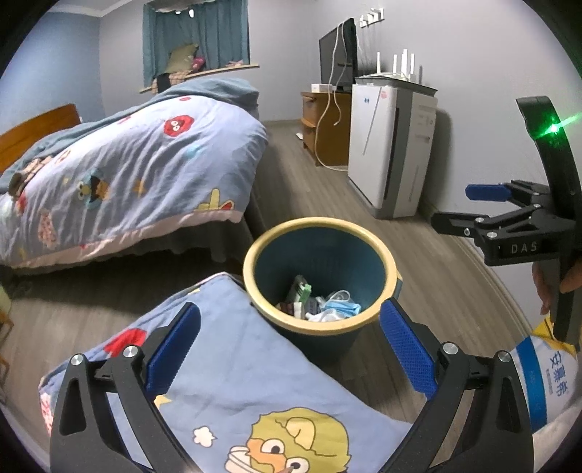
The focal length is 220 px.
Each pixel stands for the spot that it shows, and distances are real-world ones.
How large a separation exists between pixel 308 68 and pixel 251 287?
296.1cm

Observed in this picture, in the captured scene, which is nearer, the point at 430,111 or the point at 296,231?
the point at 296,231

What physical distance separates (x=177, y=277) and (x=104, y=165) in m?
0.442

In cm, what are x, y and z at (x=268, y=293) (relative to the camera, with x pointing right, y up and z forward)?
(-4.8, -11.3, 46.6)

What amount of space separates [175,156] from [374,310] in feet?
1.537

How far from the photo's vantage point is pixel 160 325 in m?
0.300

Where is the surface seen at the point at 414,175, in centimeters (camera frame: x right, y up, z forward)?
(52.2, 27.5, 81.9)

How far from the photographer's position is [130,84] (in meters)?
1.885

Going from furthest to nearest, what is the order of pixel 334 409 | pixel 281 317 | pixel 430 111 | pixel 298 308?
pixel 430 111, pixel 298 308, pixel 281 317, pixel 334 409

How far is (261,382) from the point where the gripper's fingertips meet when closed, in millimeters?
190

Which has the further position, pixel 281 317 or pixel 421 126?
pixel 421 126

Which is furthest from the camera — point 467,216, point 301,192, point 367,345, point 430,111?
point 301,192

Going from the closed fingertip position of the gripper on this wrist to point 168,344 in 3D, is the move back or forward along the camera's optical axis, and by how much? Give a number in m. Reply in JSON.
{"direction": "back", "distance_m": 0.056}

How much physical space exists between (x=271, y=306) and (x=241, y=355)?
0.082 meters

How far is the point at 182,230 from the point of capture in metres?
0.526

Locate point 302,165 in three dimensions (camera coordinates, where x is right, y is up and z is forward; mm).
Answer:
(73, 507, 1455)

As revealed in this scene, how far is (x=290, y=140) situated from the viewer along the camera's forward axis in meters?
2.023

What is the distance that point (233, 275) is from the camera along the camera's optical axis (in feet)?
1.440

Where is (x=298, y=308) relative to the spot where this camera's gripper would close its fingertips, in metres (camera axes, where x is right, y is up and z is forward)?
(0.015, -0.109, 0.331)

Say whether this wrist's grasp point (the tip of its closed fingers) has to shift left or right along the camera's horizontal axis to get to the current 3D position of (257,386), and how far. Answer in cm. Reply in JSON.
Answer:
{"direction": "left", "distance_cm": 4.3}

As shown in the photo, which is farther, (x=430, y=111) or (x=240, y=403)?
(x=430, y=111)

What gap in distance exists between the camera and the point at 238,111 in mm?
458

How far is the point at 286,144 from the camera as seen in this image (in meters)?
1.912

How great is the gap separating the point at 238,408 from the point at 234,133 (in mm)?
463

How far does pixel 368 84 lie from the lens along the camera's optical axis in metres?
0.744

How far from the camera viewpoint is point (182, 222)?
1.326ft

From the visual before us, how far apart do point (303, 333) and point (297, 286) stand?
0.226 meters
